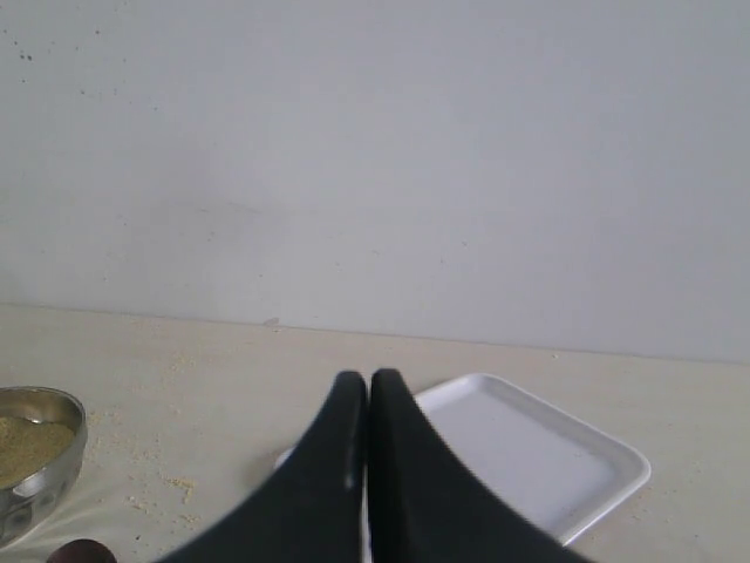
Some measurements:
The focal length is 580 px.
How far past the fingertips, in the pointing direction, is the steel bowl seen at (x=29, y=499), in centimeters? approx. 19.1 cm
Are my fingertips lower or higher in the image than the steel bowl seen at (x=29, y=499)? higher
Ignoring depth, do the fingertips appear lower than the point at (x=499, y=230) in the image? yes
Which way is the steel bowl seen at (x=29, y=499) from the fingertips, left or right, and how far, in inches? left: 8.4 in
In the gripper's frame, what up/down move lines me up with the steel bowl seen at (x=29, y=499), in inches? down: 7.8 in
